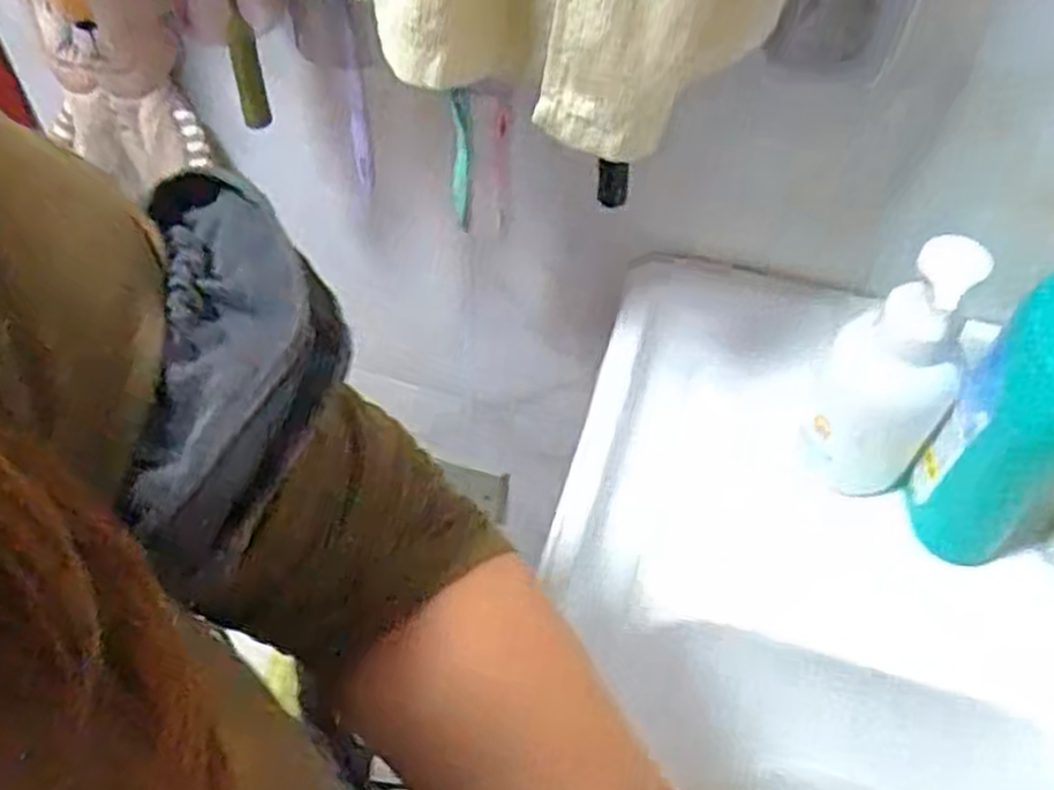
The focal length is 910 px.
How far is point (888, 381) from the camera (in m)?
0.540
